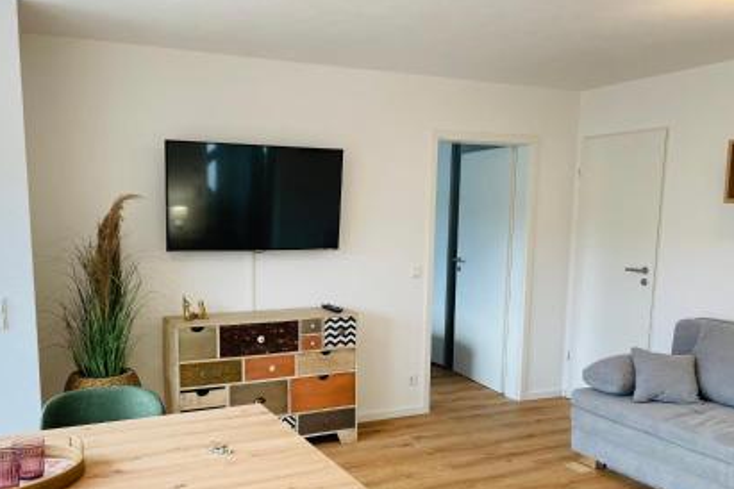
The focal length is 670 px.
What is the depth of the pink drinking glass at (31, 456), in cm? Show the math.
Endpoints: (29, 437), (29, 480)
Actual size ≈ 12.4 cm
Apparent size = 480 − 437 = 43 px
Distance from the camera = focal length × actual size ÷ apparent size = 670 × 12.4 ÷ 43 = 193.2 cm
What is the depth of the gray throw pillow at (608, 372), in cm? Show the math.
Endpoints: (582, 375), (635, 375)
Actual size ≈ 32.2 cm
Apparent size = 635 − 582 = 53 px
Distance from the camera = focal length × actual size ÷ apparent size = 670 × 32.2 ÷ 53 = 407.1 cm
